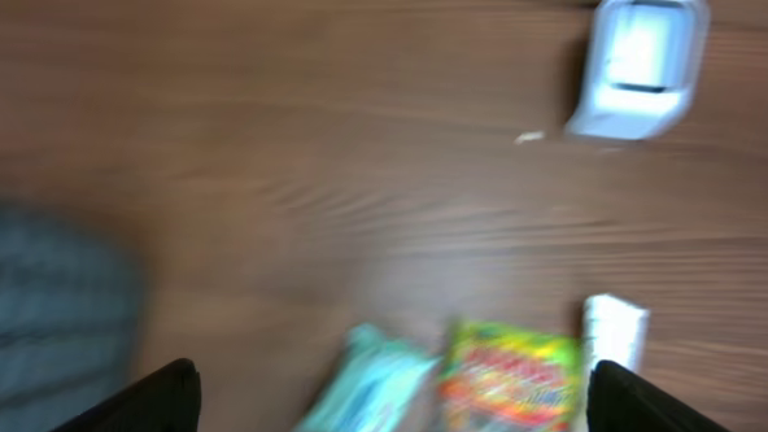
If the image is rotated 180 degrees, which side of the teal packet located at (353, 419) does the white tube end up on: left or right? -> left
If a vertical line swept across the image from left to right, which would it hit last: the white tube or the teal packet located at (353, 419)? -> the white tube
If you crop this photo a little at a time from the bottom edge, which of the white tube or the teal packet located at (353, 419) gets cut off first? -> the teal packet
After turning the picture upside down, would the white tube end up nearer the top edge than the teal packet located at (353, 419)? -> no
